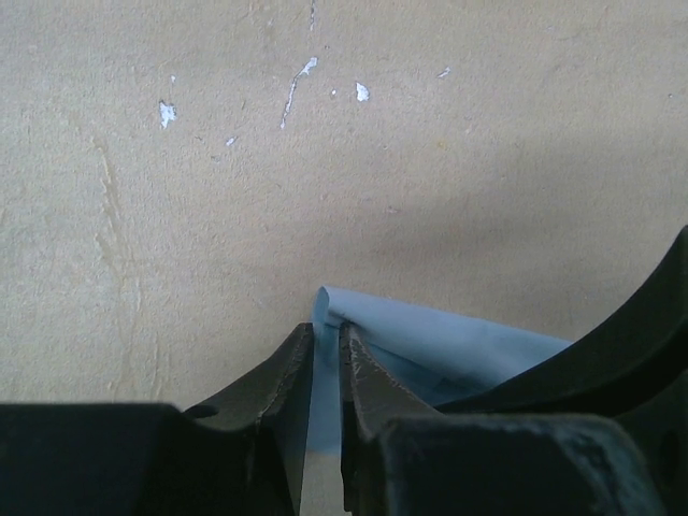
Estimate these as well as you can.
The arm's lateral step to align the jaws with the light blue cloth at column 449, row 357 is 0.045 metres to the right.
